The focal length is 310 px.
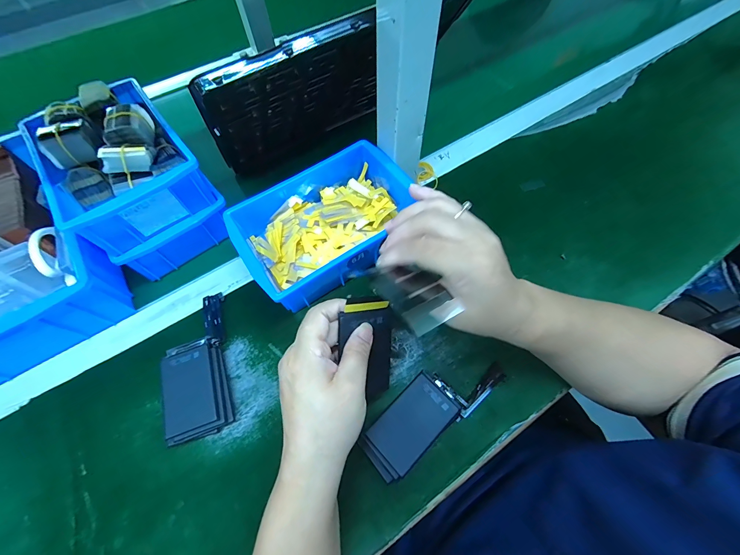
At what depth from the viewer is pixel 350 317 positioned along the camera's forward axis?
0.245 metres

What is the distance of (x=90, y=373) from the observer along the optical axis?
33.5cm

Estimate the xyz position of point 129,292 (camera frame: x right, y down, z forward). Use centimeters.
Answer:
(-29.1, 1.9, 37.9)

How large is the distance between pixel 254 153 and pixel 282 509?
1.402ft

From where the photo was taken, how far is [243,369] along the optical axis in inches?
13.11

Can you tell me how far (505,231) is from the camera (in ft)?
1.321

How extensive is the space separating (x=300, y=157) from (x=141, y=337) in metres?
0.335

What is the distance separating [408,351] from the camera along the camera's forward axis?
335mm

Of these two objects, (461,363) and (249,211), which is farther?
(249,211)

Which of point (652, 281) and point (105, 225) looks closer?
point (105, 225)

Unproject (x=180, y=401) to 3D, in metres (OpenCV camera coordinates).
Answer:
(-0.180, 0.119, 0.297)

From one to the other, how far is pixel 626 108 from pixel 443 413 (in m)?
0.613

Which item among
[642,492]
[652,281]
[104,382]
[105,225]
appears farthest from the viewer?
[652,281]

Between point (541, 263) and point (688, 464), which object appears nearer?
point (688, 464)

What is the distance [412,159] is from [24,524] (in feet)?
1.722

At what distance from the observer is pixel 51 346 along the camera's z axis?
0.336 m

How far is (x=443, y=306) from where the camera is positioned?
0.713 feet

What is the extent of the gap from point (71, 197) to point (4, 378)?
206mm

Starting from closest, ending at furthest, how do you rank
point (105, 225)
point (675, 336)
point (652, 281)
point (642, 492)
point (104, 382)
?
point (642, 492)
point (675, 336)
point (105, 225)
point (104, 382)
point (652, 281)

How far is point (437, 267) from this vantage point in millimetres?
209

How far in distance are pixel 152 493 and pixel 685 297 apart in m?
1.466

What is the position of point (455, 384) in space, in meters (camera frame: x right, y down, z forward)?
(0.088, 0.109, 0.318)

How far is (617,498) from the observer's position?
20.1 centimetres
